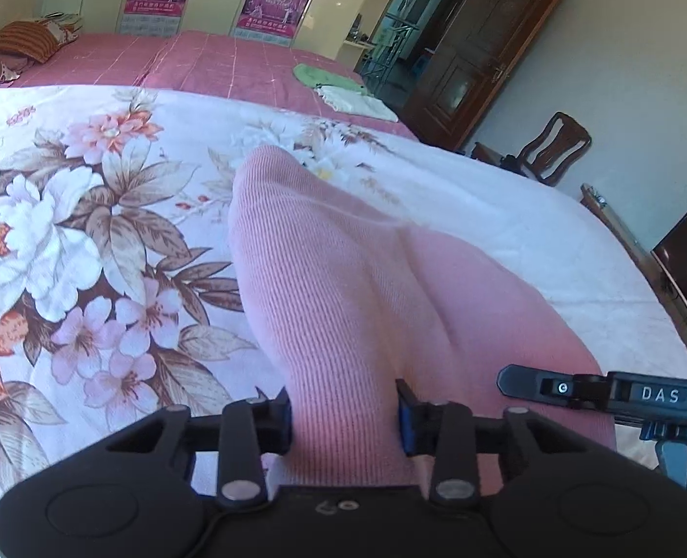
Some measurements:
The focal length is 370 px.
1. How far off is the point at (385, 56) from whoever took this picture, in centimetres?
Around 373.4 centimetres.
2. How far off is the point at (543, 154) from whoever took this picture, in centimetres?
Around 220.8 centimetres.
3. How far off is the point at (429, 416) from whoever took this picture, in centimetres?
Around 10.5 centimetres.
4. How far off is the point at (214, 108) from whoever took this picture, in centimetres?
Around 35.0 centimetres.
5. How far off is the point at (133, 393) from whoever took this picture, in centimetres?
Around 14.9 centimetres.
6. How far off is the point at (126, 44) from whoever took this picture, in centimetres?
Around 120.1 centimetres.
